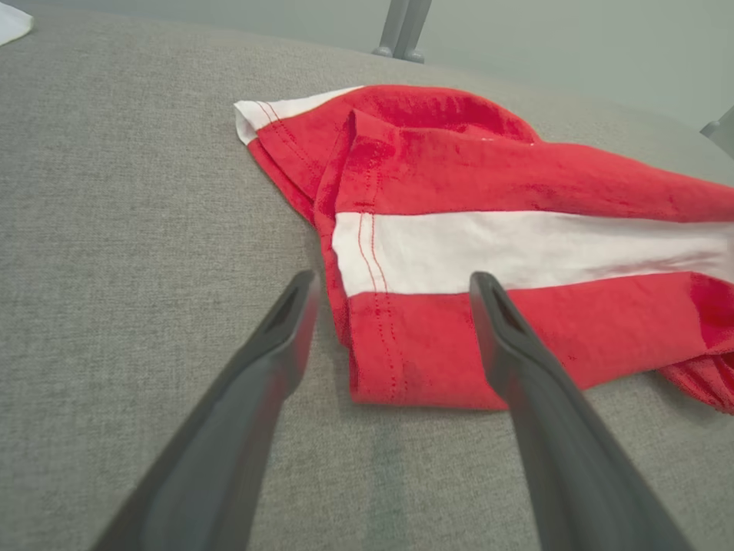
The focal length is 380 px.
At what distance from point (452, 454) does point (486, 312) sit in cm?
9.2

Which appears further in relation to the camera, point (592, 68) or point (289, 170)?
point (592, 68)

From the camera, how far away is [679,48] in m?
0.695

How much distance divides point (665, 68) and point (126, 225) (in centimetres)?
102.1

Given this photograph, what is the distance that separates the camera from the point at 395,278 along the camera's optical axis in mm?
151

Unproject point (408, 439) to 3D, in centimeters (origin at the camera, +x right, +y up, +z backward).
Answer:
(1.7, -6.6, -15.2)

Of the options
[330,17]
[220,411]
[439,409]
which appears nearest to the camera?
[220,411]

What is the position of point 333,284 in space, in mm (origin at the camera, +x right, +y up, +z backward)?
(-13, -3, -154)

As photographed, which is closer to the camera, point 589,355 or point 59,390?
point 59,390

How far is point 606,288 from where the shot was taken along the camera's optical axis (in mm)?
178

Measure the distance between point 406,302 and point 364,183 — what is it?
0.208 feet

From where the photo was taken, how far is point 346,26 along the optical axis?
1.842 ft

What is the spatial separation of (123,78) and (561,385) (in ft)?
0.879

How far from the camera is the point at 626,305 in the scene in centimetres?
17.7

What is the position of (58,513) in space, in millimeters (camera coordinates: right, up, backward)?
(-94, -73, -114)

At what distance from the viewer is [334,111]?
214 mm

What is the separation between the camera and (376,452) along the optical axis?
0.146m

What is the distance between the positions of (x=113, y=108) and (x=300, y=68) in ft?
0.433

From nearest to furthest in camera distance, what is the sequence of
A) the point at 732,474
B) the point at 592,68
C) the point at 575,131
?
the point at 732,474 → the point at 575,131 → the point at 592,68

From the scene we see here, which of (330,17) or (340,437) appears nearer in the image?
(340,437)

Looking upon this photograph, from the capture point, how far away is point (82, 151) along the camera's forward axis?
178mm

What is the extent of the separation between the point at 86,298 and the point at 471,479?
167 mm

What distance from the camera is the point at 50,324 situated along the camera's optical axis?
0.137 m
